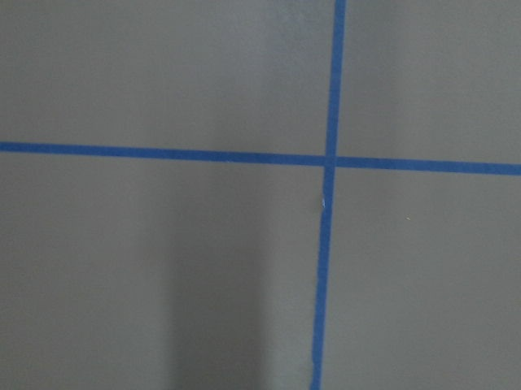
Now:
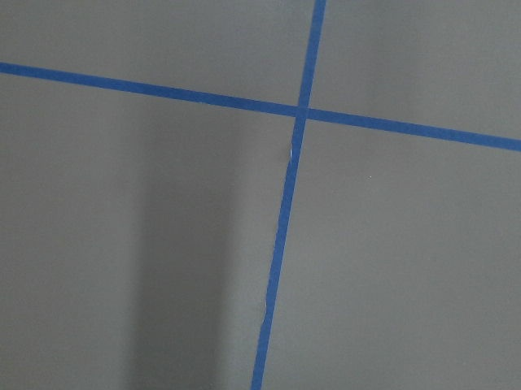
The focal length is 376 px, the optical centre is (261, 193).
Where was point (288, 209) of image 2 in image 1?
[326, 260]
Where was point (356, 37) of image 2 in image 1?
[376, 83]
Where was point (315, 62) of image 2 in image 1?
[338, 110]
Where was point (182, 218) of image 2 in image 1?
[219, 279]
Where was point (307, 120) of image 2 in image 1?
[336, 168]
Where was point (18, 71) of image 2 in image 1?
[48, 147]
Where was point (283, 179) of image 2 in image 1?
[318, 230]
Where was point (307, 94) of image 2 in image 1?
[333, 143]
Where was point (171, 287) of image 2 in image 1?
[212, 351]
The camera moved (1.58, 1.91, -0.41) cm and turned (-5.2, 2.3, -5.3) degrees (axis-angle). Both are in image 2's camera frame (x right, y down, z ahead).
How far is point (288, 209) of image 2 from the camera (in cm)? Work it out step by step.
In image 1: (326, 260)
Lens distortion: small
With the camera's turn undone = (326, 260) rotated by (5.2, -2.3, 5.3) degrees = (305, 230)
Parallax in y = 230 - 209 = 21 px
Pixels from centre = 230 - 193 = 37 px
Depth = (focal length * move down - pixels from centre * move ahead) / parallax = (376 * 1.91 - 37 * (-0.41)) / 21 = (718.16 - (-15.17)) / 21 = 733.33 / 21 = 34.9 cm
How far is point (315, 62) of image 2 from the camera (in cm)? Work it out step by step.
In image 1: (338, 110)
Lens distortion: small
With the camera's turn undone = (338, 110) rotated by (5.2, -2.3, 5.3) degrees = (333, 81)
Parallax in y = 81 - 62 = 19 px
Pixels from centre = 81 - 193 = -112 px
Depth = (focal length * move down - pixels from centre * move ahead) / parallax = (376 * 1.91 - (-112) * (-0.41)) / 19 = (718.16 - 45.92) / 19 = 672.24 / 19 = 35.4 cm
